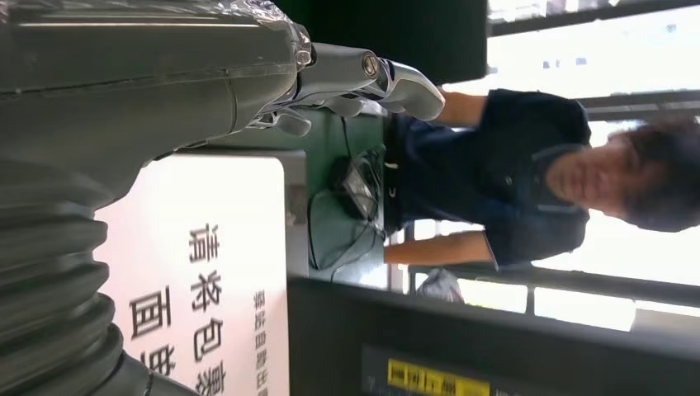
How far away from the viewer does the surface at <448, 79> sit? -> About 33.5 cm.
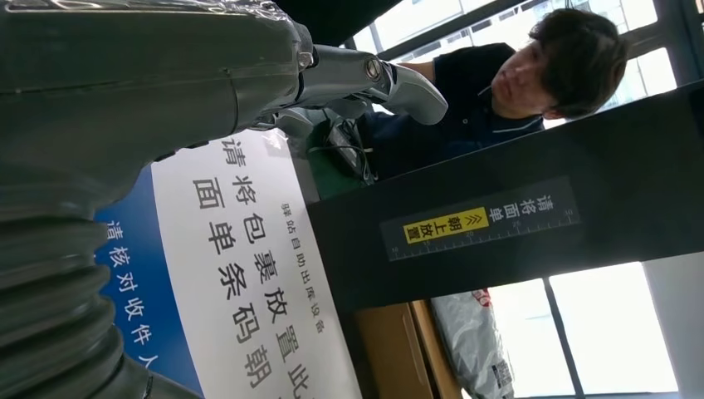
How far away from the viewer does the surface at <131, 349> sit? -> About 21.7 cm.
